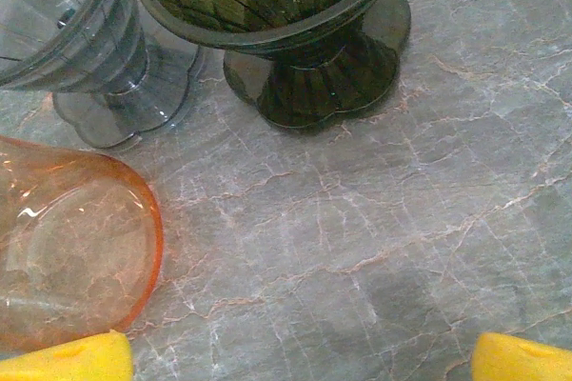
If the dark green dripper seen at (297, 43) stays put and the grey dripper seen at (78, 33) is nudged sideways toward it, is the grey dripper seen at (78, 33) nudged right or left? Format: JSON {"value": "right"}
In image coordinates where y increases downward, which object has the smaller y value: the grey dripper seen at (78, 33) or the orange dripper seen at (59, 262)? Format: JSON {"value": "the grey dripper"}
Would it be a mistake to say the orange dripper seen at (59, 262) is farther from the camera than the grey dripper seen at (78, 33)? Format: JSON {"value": "no"}
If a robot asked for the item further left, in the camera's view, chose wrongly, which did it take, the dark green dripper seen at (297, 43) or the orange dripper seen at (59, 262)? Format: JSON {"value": "the dark green dripper"}
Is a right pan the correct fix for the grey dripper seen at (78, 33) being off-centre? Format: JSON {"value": "no"}
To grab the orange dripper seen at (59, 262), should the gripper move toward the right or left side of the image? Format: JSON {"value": "left"}
